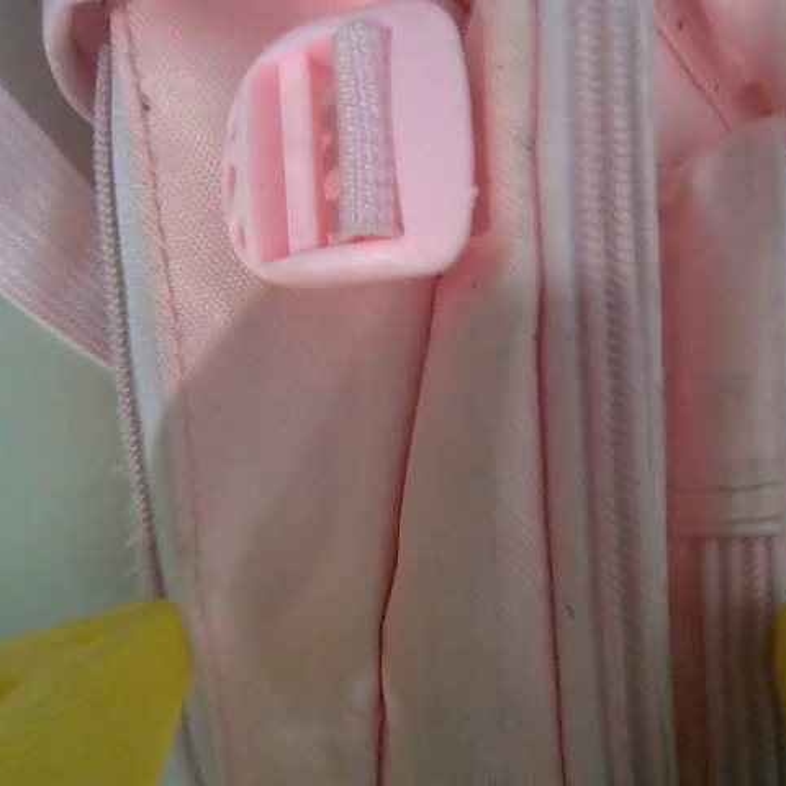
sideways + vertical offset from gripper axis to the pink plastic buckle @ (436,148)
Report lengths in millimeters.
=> Go 6 millimeters left and 65 millimeters up.
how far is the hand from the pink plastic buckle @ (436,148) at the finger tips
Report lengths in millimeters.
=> I estimate 66 millimeters.
